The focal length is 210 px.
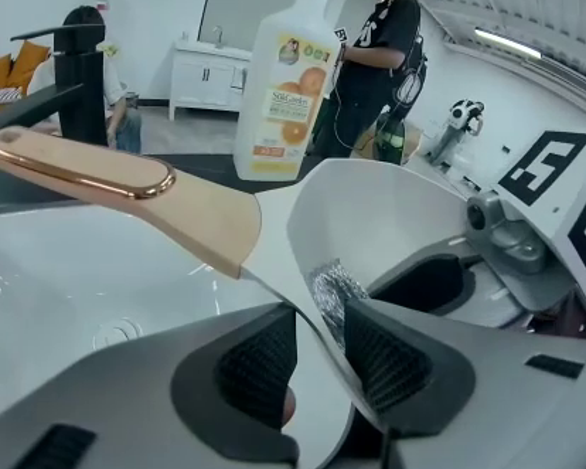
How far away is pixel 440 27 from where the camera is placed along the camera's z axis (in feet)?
7.425

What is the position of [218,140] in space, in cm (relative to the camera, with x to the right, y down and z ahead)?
(-74.4, -88.1, 191.2)

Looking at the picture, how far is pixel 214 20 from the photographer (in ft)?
5.349

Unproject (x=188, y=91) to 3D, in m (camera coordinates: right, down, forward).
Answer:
(-1.115, -1.401, 1.793)

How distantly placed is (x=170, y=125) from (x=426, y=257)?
2.444 meters

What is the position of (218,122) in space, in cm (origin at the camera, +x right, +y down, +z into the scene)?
(-87.1, -122.4, 215.6)

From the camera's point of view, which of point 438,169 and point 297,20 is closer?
point 297,20

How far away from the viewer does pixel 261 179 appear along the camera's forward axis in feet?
0.978

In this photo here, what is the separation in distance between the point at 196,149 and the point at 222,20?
5.399ft

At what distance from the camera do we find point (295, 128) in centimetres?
25.6

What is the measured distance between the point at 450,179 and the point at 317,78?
4333 millimetres

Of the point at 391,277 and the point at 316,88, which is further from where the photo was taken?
the point at 316,88

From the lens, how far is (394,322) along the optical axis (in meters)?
0.079

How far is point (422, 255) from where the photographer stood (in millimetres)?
155

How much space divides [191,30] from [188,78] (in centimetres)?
65.3

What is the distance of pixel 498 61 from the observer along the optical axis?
193.1 cm

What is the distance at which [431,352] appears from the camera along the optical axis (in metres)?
0.057

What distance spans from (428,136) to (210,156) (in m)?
4.866

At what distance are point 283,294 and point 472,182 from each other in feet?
15.529

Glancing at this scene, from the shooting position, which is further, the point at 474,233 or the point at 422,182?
the point at 422,182

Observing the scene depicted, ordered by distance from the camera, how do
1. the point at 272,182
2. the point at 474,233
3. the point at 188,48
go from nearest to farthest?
the point at 474,233, the point at 272,182, the point at 188,48

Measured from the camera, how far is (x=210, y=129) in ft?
6.608

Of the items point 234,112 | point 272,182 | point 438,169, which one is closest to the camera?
point 272,182
